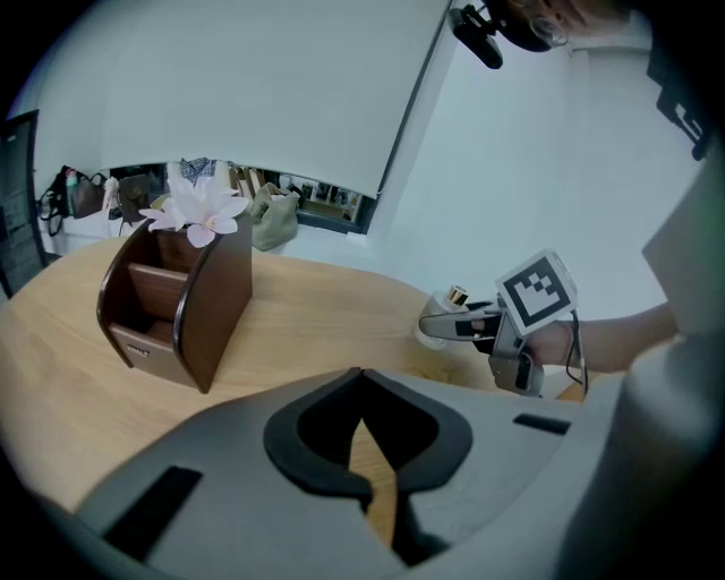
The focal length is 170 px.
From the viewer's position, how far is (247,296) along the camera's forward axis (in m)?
0.21

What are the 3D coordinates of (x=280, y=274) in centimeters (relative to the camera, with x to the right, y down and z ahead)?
(-15.2, -2.3, 30.0)

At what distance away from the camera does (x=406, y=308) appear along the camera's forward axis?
0.34 metres

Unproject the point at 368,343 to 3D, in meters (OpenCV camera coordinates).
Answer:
(0.009, 0.079, 0.231)

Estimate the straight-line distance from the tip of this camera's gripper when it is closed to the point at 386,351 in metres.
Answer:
0.13

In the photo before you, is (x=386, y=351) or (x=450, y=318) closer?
(x=450, y=318)

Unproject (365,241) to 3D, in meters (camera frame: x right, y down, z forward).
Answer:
(0.015, -0.238, 0.879)

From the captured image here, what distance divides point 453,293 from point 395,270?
1.852 ft

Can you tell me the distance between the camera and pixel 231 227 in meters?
0.12

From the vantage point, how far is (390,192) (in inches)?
28.13

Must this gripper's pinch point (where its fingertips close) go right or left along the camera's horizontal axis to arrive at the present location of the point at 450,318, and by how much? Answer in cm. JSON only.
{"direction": "right", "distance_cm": 10.3}

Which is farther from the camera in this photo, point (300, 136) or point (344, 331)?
point (300, 136)

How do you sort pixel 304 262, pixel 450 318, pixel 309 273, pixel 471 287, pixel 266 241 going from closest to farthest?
pixel 450 318 → pixel 309 273 → pixel 304 262 → pixel 266 241 → pixel 471 287

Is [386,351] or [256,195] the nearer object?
[386,351]

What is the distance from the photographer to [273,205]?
49.0 cm

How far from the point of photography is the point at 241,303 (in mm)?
191

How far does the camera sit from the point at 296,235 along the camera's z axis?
2.275 ft

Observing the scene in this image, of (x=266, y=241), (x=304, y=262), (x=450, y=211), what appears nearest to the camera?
(x=304, y=262)

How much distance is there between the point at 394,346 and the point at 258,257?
0.31 meters

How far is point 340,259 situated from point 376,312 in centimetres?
45.3

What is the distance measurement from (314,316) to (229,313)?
114mm

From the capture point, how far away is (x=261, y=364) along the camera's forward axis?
0.16m

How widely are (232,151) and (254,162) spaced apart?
0.384 ft

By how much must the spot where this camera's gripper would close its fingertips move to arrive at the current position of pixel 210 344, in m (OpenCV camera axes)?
(-0.146, -0.001, 0.011)

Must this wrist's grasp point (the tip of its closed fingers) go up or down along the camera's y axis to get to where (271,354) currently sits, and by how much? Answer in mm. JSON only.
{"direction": "down", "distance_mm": 21}

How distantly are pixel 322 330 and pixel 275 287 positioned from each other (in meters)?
0.11

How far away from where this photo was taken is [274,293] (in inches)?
9.89
